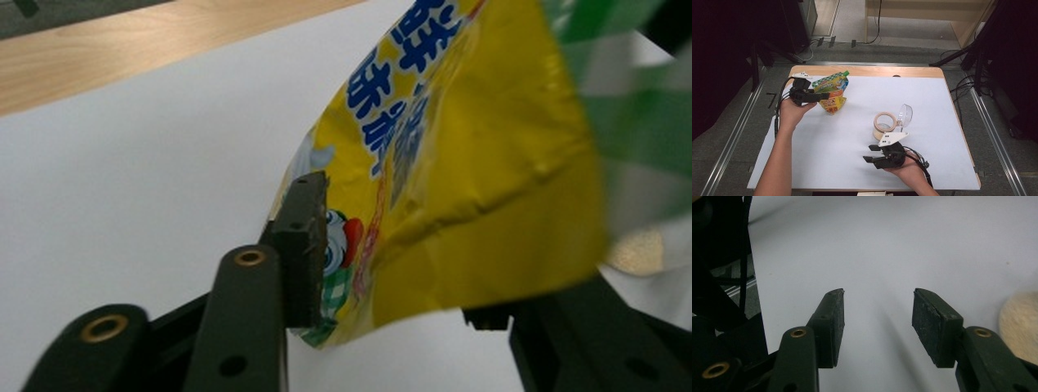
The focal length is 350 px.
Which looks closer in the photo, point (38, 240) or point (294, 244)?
point (294, 244)

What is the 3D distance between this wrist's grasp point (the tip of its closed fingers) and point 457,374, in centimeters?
13.6

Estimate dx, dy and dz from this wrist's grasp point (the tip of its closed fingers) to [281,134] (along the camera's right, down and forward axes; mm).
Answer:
(-55, -49, 137)

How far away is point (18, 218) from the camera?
187 millimetres

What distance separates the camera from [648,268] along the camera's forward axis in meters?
0.264

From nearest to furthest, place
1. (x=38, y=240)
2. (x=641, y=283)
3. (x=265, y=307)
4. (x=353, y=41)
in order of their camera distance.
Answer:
(x=265, y=307)
(x=38, y=240)
(x=641, y=283)
(x=353, y=41)

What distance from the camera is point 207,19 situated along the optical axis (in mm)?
317

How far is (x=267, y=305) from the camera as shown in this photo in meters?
0.060

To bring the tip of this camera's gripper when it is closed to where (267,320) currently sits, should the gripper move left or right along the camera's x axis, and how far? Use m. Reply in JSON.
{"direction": "left", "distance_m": 0.023}

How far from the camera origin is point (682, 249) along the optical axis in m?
0.281

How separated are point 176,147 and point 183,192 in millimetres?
34

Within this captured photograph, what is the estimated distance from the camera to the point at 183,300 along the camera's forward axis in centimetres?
18.4

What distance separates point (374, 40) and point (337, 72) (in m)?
0.060

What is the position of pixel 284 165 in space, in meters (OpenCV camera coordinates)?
(-0.040, -0.020, 0.237)

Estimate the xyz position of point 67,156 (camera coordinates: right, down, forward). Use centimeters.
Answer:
(-16.6, -2.4, 21.0)

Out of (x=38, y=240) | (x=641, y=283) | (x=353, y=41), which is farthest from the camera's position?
(x=353, y=41)

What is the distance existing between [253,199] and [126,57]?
6.67 inches

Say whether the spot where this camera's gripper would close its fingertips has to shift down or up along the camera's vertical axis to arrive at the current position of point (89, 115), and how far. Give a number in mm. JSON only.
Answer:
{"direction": "up", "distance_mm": 58}

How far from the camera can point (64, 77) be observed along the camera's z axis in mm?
255

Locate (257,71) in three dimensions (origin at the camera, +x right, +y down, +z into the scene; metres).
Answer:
(-0.068, -0.096, 0.274)

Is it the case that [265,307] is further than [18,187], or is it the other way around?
[18,187]

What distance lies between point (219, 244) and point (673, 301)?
0.318 meters

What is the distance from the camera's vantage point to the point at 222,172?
225mm

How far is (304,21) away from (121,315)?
12.13 inches

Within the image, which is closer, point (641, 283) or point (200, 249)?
point (200, 249)

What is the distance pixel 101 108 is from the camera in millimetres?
231

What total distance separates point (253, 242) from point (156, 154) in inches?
3.39
